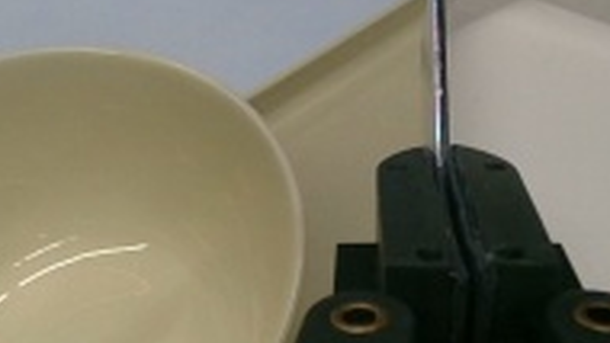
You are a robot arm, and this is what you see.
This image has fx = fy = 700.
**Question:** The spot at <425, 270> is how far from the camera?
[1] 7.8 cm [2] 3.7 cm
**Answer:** [1] 7.8 cm

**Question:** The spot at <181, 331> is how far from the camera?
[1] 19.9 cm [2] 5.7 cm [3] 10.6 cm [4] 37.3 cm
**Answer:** [1] 19.9 cm

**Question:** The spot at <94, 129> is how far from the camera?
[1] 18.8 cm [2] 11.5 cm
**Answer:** [1] 18.8 cm

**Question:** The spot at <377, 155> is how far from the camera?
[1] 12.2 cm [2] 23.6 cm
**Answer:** [2] 23.6 cm

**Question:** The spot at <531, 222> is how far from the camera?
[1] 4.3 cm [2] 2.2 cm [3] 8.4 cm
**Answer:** [3] 8.4 cm

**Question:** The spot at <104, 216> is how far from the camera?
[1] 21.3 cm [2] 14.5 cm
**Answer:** [1] 21.3 cm

